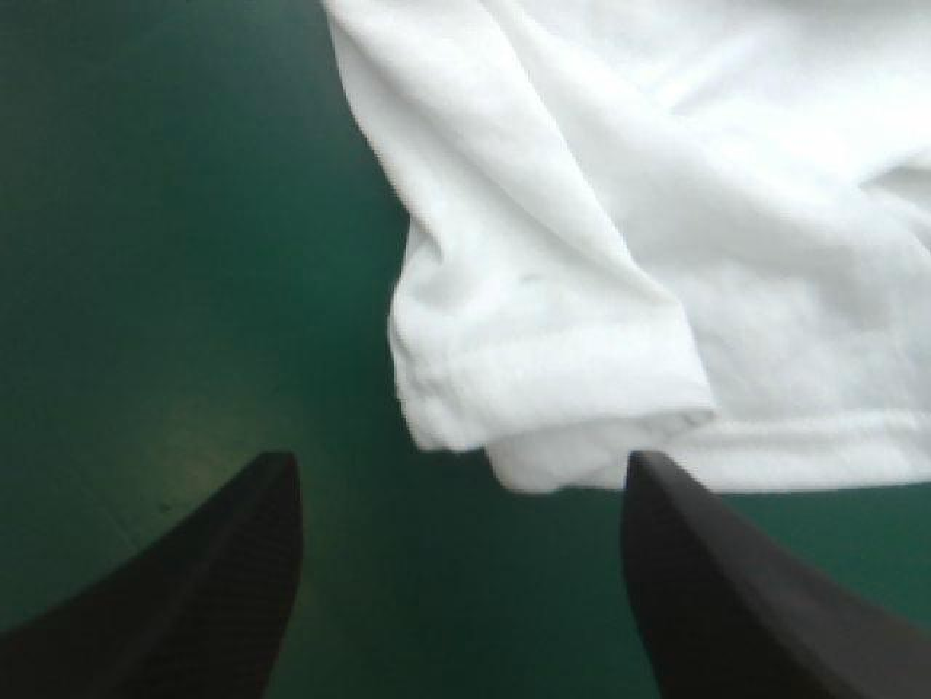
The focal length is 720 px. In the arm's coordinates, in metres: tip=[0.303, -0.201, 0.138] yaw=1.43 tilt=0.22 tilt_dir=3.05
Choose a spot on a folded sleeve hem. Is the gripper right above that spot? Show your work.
Folded sleeve hem: at (560, 395)
Spot straight below the gripper: (468, 432)
Gap right in the image: about 0.020 m
Gap up in the image: about 0.008 m
Image right, in the arm's axes = (cos(yaw), sin(yaw)) = (cos(1.43), sin(1.43)) = (0.140, 0.990)
Image up, in the arm's axes = (-sin(yaw), cos(yaw)) = (-0.990, 0.140)
Move = gap right * image right + gap up * image up = 0.020 * (0.140, 0.990) + 0.008 * (-0.990, 0.140) = (-0.005, 0.021) m
New position = tip + move = (0.303, -0.201) + (-0.005, 0.021) = (0.298, -0.180) m
Length of the move = sqrt((-0.005)^2 + 0.021^2) = 0.022 m
Lined up (within 0.02 m)? 0.022 >= 0.02, so no
